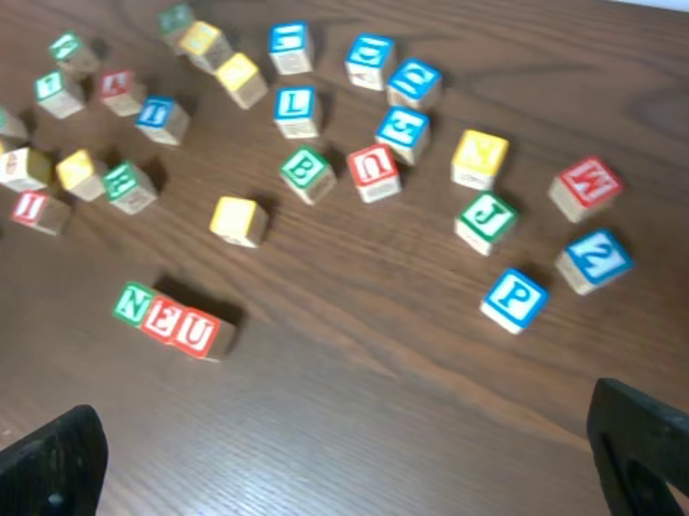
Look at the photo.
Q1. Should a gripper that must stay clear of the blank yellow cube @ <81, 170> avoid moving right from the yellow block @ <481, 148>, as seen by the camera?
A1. no

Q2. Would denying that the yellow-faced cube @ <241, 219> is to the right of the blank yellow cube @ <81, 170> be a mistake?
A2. yes

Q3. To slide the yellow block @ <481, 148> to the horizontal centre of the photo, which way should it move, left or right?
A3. left

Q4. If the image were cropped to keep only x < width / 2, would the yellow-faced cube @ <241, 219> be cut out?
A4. no

